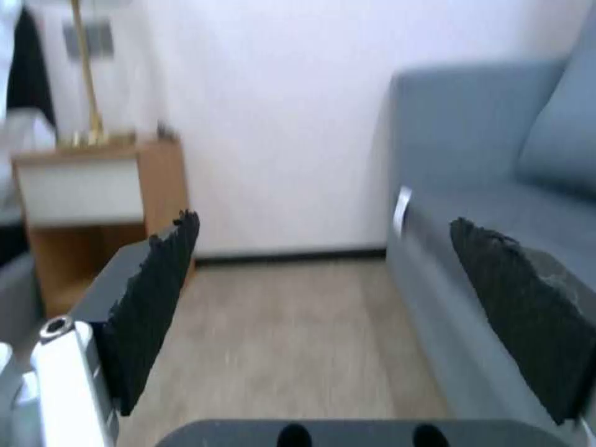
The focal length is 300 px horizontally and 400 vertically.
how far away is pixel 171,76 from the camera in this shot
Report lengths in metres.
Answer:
1.183
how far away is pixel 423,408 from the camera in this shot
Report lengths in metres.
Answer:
0.689
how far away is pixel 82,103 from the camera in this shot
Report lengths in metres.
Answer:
1.202
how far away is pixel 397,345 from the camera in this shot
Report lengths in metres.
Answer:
0.868
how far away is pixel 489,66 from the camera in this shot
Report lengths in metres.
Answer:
1.002
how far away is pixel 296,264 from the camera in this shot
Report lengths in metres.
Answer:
1.324
